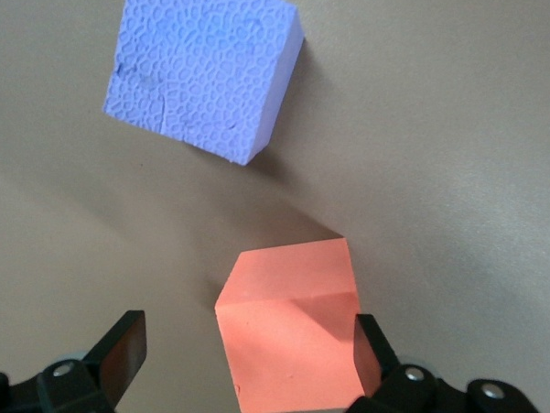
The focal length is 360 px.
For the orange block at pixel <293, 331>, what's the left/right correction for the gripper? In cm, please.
Right: 2 cm
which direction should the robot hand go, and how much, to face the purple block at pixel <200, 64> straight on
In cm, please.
Left: 2 cm, then up: 11 cm
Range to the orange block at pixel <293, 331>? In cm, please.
16 cm
